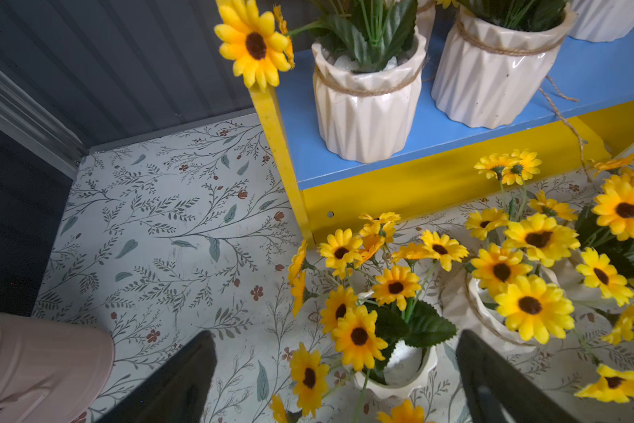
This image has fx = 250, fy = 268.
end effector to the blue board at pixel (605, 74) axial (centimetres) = 24.5
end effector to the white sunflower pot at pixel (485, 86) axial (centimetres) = 16.9
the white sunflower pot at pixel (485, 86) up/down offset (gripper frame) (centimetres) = up 7.5
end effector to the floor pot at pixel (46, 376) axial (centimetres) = 6.9
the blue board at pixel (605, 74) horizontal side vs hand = right
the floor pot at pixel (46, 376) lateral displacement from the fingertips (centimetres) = left 25.7
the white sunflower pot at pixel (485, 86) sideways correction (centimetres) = right 13.0
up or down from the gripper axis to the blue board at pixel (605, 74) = up
